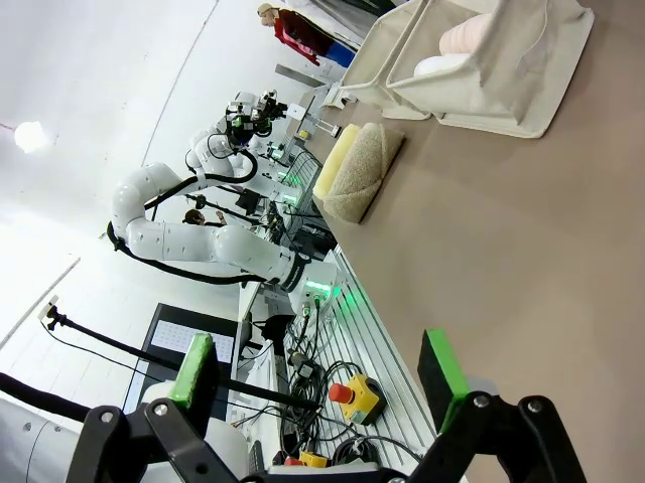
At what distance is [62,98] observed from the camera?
366.9 cm

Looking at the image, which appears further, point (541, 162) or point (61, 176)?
point (61, 176)

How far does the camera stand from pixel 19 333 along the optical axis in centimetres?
216.2

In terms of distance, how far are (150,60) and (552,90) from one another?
4924 mm

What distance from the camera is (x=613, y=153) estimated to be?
10.27 inches

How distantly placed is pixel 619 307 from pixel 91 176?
5141 mm

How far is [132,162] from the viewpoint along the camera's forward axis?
4.216 meters

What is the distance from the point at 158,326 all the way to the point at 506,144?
1295mm

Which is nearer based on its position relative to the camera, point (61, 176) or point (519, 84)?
point (519, 84)

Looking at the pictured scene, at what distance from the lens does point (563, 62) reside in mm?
334

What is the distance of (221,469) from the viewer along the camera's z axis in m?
0.069

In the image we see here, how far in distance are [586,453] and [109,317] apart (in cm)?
356.6

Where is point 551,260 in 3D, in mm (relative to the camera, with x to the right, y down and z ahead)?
(216, 11, 302)

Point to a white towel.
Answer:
(438, 65)

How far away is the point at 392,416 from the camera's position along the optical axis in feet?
2.097

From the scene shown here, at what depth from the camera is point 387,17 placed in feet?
2.447

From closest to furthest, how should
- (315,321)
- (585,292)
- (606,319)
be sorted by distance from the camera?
(606,319) < (585,292) < (315,321)

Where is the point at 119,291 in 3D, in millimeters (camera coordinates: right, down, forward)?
(-2098, 440, 3374)
